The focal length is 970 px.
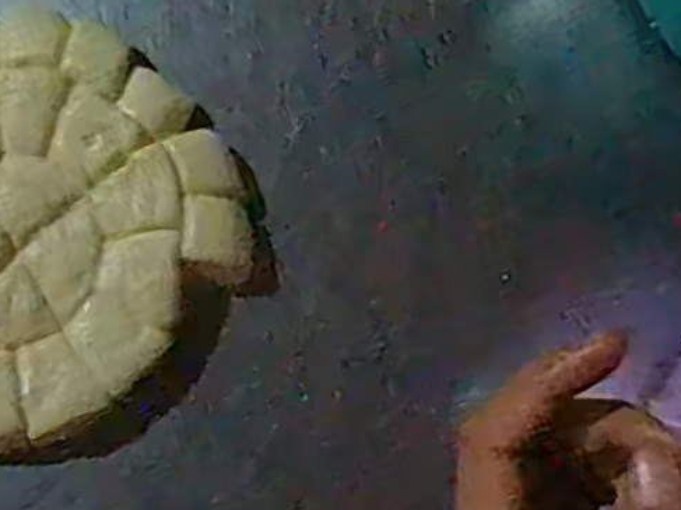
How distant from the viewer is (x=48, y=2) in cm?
46.6

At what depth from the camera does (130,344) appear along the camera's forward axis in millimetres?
431

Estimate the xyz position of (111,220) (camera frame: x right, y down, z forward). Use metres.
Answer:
(-0.107, -0.016, 0.437)

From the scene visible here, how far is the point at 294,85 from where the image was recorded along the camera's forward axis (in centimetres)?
49.0

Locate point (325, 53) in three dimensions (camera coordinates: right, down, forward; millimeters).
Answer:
(-11, -102, 497)

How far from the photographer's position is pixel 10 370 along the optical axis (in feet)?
1.383

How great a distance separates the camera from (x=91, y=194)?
0.439 metres

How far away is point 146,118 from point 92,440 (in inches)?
6.02

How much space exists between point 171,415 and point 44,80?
6.60 inches

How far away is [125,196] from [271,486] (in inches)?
5.97

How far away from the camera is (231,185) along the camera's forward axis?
18.28 inches

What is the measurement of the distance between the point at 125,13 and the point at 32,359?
0.588 feet

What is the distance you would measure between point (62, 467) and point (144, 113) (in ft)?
0.556

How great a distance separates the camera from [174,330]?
0.439 metres

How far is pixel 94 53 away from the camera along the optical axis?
454mm

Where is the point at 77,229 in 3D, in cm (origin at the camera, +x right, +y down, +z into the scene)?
(-12.2, -1.2, 43.4)

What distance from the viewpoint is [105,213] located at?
17.22 inches
